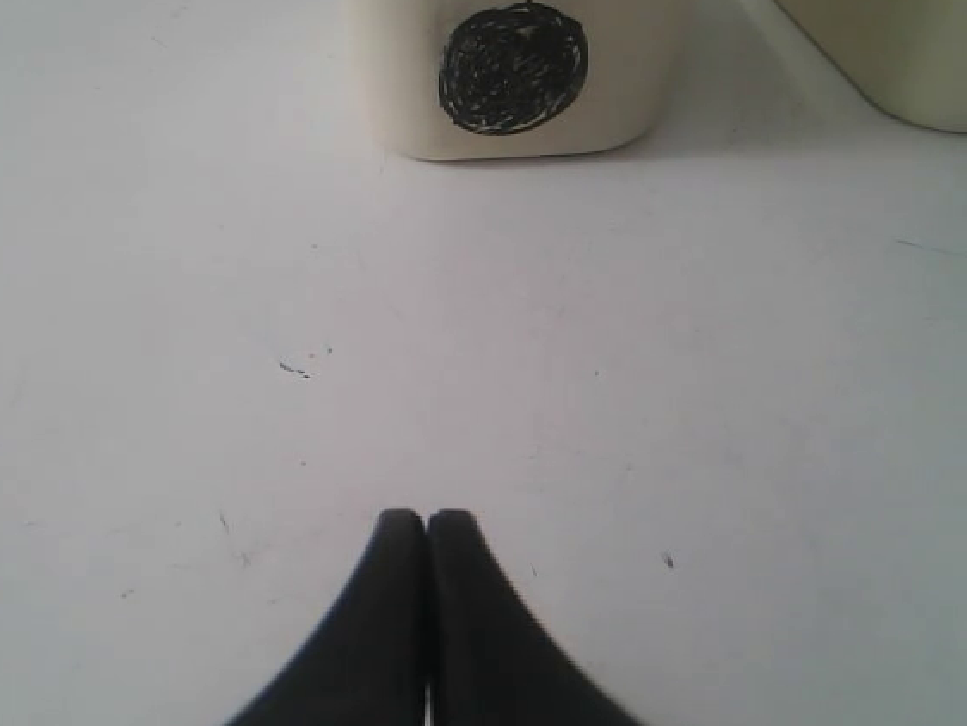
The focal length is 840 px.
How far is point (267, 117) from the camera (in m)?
0.471
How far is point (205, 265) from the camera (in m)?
0.375
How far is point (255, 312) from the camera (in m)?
0.351
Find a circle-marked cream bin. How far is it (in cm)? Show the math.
Pixel: (551, 64)
Edge pixels: (355, 65), (673, 65)
Apparent size = 673 − 355 = 318 px
Actual size ≈ 15.2 cm
Depth = focal length × actual size ÷ apparent size = 840 × 15.2 ÷ 318 = 40.2 cm
